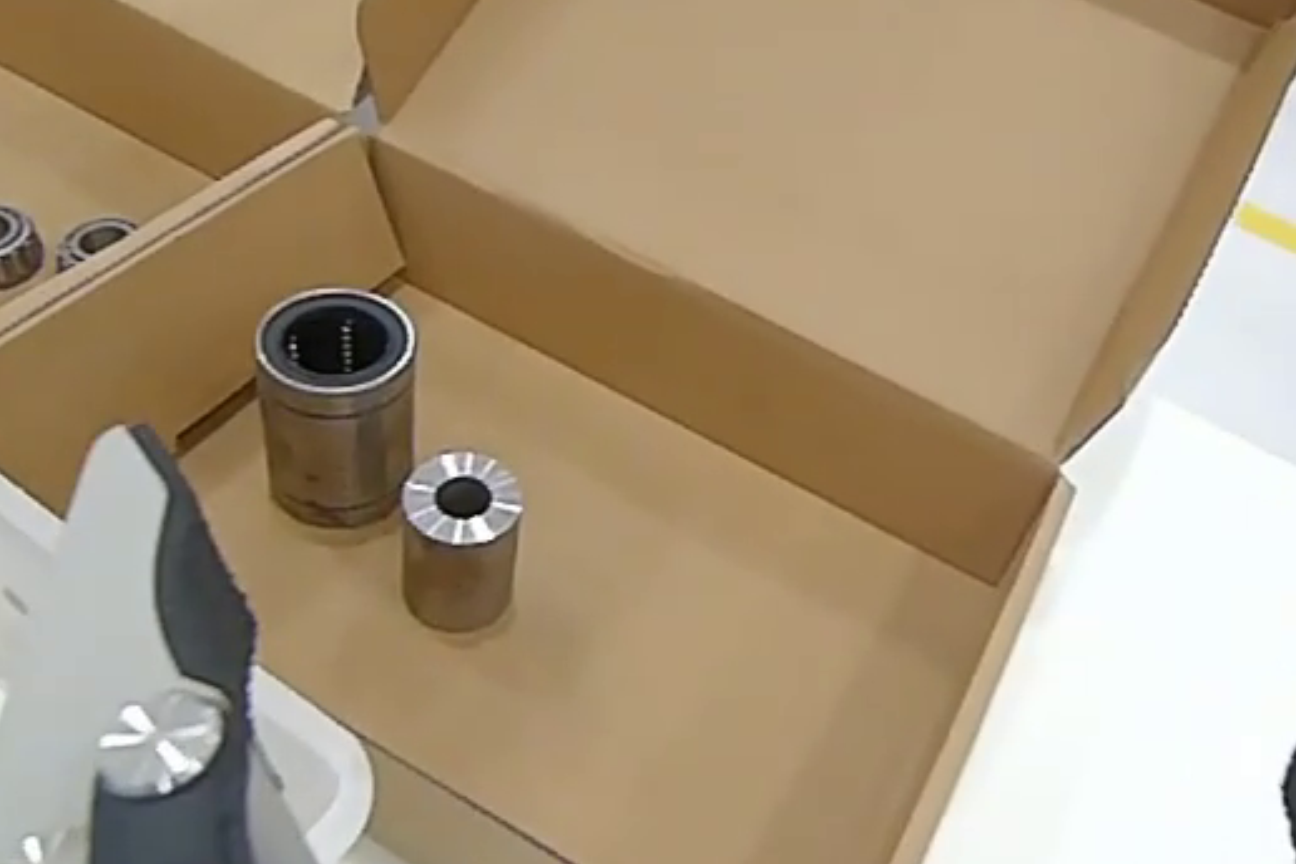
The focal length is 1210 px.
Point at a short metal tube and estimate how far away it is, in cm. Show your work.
Location: (340, 345)
Endpoints: (336, 290), (336, 526)
Apparent span = 526 − 290 = 236 px
True span ≈ 8.3 cm
Distance = focal length × true span / apparent span = 1210 × 8.3 / 236 = 42.6 cm
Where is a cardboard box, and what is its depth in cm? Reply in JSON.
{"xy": [830, 79], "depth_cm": 48.4}
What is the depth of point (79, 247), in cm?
47.9
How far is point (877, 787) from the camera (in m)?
0.402
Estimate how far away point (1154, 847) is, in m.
0.410
